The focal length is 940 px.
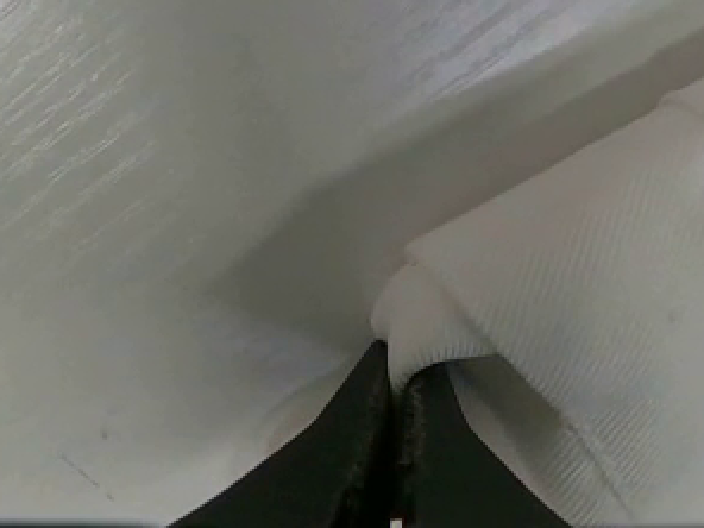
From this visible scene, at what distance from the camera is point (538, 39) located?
0.406 feet

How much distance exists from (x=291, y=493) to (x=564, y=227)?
66mm

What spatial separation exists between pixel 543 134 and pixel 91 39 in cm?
6.2

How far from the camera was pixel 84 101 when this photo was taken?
4.79 inches

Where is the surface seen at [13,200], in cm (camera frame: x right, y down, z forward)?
(-4.5, -0.8, 12.8)

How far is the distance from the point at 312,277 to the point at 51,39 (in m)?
0.050

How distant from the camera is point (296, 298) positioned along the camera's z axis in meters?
0.144

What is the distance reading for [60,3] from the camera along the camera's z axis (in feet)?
0.374

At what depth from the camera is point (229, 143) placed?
128 mm

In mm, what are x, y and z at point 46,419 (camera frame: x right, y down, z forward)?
(-47, 24, 151)

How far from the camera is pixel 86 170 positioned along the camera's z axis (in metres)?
0.127

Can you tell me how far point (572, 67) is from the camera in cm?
12.7

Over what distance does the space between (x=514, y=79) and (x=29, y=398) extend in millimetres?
88

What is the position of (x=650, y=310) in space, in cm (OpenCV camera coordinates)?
(4.7, 0.7, 14.2)

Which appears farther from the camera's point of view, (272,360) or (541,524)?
(272,360)

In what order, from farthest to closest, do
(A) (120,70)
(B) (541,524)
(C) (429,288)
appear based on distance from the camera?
(C) (429,288) → (A) (120,70) → (B) (541,524)

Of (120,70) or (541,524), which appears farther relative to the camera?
(120,70)

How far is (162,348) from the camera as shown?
0.146 m

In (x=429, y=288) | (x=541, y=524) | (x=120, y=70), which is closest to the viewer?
(x=541, y=524)

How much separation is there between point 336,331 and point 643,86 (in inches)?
2.36

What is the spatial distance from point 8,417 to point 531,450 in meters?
0.083

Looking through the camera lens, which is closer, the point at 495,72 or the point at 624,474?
the point at 495,72

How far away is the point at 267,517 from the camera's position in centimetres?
8.2
